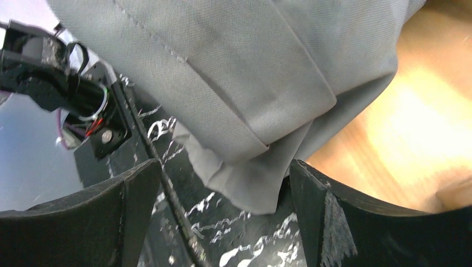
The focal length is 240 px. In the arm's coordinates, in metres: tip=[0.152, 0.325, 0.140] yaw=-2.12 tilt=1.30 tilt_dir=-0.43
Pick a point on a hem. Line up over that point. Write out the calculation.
Hem: at (244, 183)
Where the gripper would land: (271, 193)
Offset right in the picture ≈ -0.029 m
Offset up in the picture ≈ 0.013 m
Picture right, in the arm's axes = (cos(yaw), sin(yaw)) = (cos(-2.12), sin(-2.12)) = (-0.522, -0.853)
Picture up, in the arm's axes = (-sin(yaw), cos(yaw)) = (0.853, -0.522)
Move = offset right × picture right + offset up × picture up = -0.029 × (-0.522, -0.853) + 0.013 × (0.853, -0.522) = (0.026, 0.018) m
New position = tip + move = (0.152, 0.325) + (0.026, 0.018) = (0.178, 0.343) m
Length of the move = √(0.026² + 0.018²) = 0.032 m
Lined up before the move (within 0.02 m)? 0.032 ≥ 0.02, so no
